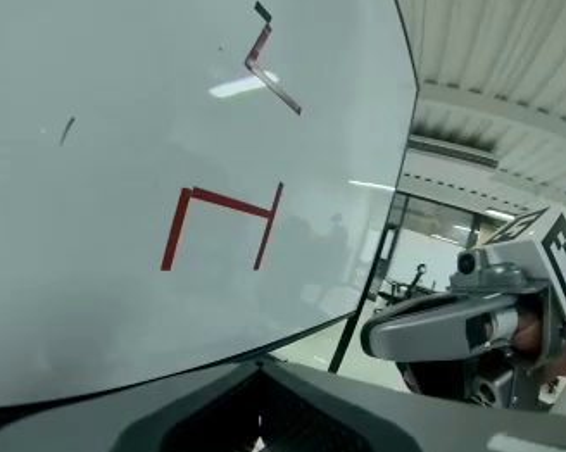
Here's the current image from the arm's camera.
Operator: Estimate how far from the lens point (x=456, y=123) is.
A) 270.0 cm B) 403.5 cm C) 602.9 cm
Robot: A
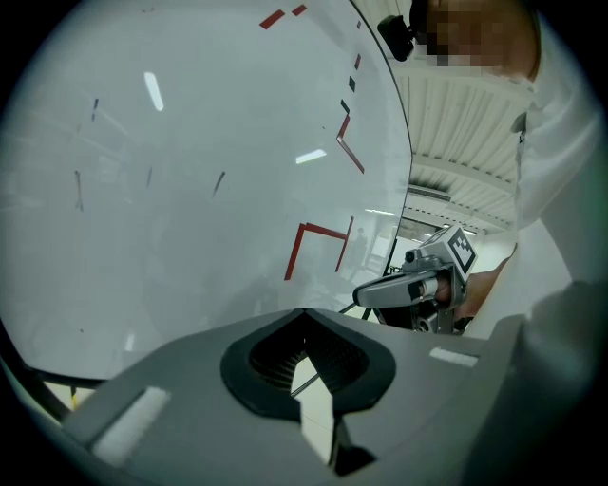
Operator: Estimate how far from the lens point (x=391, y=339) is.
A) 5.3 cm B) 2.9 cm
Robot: A
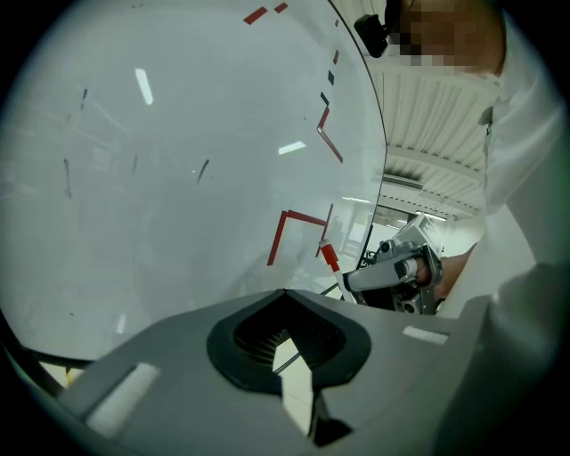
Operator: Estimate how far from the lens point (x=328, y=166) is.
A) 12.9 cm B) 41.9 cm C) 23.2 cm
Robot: C
